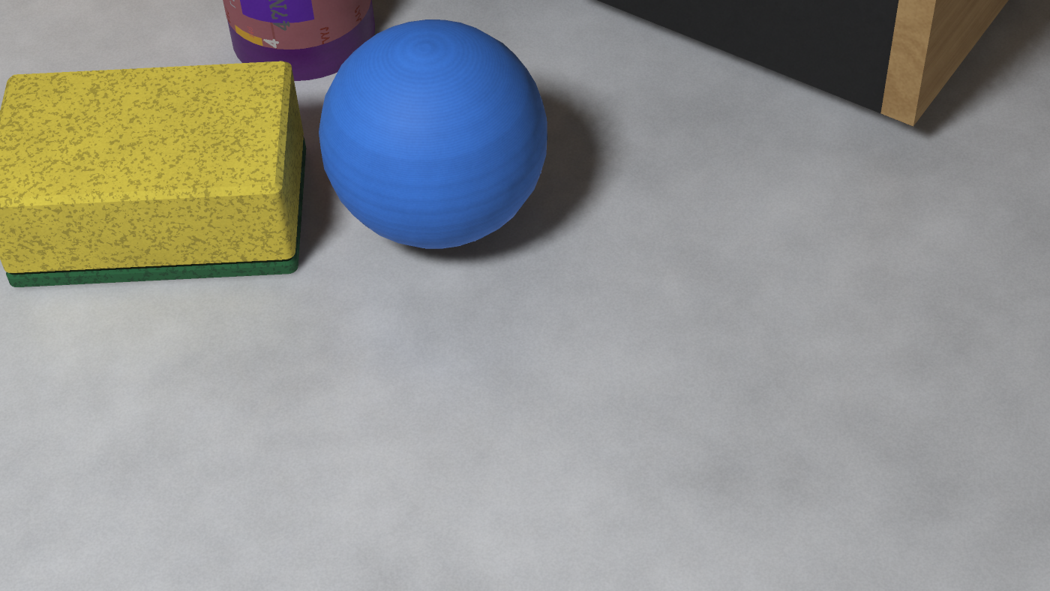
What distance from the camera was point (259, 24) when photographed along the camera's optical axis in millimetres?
617

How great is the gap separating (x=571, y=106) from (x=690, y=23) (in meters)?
0.05

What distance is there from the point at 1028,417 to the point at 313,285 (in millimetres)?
226

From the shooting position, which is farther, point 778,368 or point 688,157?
point 688,157

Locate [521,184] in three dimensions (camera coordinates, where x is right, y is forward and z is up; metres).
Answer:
(-0.001, 0.546, 0.034)

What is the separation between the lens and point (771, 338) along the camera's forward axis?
54.8 cm

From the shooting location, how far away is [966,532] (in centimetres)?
49.9

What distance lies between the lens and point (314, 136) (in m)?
0.61

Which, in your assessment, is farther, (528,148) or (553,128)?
(553,128)

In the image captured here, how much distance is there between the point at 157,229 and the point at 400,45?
0.318 feet

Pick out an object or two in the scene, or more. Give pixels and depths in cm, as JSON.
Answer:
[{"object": "sponge", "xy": [151, 174], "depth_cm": 54.8}]

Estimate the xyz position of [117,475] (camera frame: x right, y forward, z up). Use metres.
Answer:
(-0.121, 0.523, -0.053)

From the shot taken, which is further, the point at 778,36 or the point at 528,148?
the point at 778,36

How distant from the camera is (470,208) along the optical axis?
53.8 centimetres

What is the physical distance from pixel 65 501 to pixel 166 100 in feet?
0.45

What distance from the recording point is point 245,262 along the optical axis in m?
0.57

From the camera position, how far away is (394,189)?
532 millimetres

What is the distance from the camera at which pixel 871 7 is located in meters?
0.57
